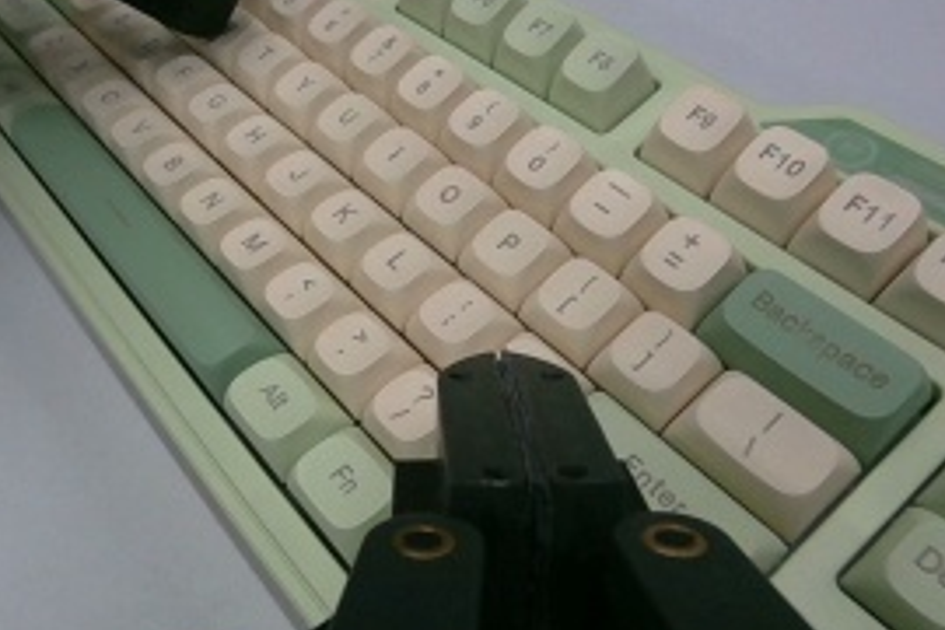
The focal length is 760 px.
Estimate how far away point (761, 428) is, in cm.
12.6
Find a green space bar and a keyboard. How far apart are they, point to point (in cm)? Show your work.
Green space bar: pixel (194, 306), depth: about 16.4 cm
Keyboard: pixel (400, 183), depth: about 17.0 cm
Gap across the image: about 5.2 cm
Depth gap = 17.0 - 16.4 = 0.6 cm
Straight-line distance = sqrt(gap across the image^2 + depth gap^2) = sqrt(5.2^2 + 0.6^2) = 5.2 cm
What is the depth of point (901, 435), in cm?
12.7
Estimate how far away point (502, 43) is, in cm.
18.1
